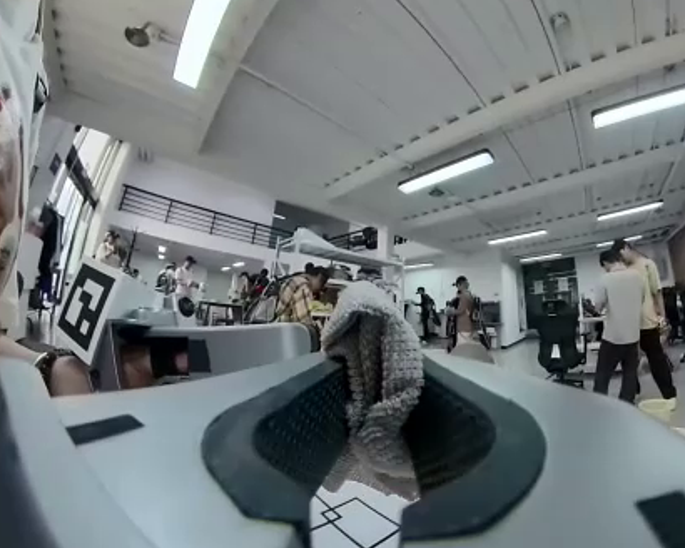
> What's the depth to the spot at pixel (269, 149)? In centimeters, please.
About 297.2 centimeters.
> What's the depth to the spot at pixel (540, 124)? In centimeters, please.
About 185.3 centimeters.
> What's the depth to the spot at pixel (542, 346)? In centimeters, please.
About 245.3 centimeters.
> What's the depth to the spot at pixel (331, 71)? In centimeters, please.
About 169.9 centimeters.
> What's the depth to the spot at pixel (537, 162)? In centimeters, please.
About 252.1 centimeters.
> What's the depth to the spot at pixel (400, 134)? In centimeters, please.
About 245.2 centimeters.
